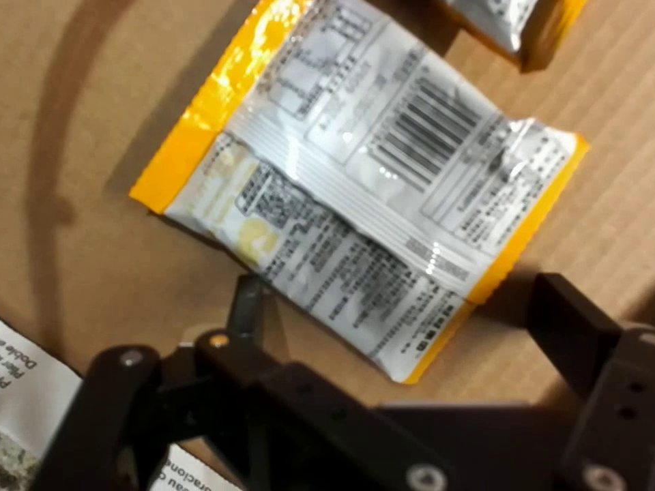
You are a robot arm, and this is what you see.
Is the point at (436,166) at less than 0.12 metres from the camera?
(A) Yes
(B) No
(B) No
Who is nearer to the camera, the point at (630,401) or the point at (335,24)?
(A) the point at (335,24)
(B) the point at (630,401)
(B) the point at (630,401)
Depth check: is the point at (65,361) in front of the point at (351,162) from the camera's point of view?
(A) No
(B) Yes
(A) No
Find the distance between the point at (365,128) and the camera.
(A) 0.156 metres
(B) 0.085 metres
(A) 0.156 metres
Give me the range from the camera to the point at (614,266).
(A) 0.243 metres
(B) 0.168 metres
(B) 0.168 metres
